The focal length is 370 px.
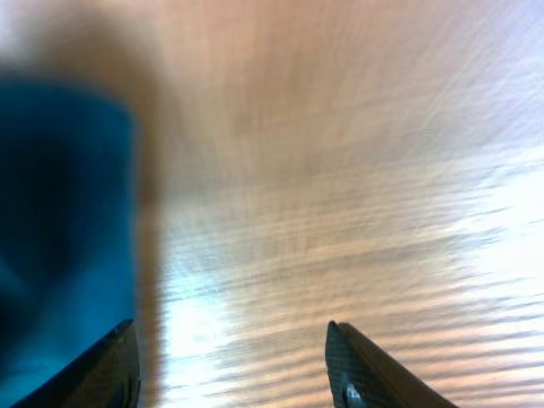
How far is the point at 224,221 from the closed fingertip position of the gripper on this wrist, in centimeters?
7.0

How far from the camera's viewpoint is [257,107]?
14.3cm

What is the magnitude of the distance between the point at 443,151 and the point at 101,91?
0.137 m

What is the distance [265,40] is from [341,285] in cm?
10.6

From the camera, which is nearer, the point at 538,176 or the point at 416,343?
the point at 538,176

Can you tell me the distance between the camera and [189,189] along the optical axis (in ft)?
0.508

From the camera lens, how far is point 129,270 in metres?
0.168

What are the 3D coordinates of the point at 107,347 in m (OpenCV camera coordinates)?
(-0.033, 0.029, 0.072)

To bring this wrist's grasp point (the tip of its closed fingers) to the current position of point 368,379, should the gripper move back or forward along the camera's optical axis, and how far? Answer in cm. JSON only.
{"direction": "back", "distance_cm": 2.5}

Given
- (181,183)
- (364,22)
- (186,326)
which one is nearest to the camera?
(364,22)

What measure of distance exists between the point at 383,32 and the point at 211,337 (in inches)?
5.91

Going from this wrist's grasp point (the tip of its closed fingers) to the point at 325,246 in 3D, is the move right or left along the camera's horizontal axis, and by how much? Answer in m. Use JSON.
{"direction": "right", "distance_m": 0.031}

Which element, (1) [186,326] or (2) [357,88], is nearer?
(2) [357,88]

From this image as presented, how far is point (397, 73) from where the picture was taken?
5.42 inches

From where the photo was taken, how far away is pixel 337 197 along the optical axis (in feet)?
0.502

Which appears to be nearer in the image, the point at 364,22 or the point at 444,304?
the point at 364,22

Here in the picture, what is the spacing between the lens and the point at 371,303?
167mm

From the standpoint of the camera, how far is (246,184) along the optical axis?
15.3 centimetres

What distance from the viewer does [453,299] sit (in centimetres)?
16.5

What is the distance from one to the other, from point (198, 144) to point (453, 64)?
0.099 metres

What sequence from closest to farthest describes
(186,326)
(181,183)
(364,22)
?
(364,22)
(181,183)
(186,326)

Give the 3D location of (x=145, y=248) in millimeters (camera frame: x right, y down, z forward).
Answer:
(-58, 20, 164)

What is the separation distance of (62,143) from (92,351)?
0.365 feet

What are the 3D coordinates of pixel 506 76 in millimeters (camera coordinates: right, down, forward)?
(83, -45, 137)

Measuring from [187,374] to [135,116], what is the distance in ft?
0.425

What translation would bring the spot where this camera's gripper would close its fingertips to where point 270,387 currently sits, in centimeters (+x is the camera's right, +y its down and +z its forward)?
(0.7, 5.7, 8.9)

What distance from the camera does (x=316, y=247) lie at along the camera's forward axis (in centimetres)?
16.0
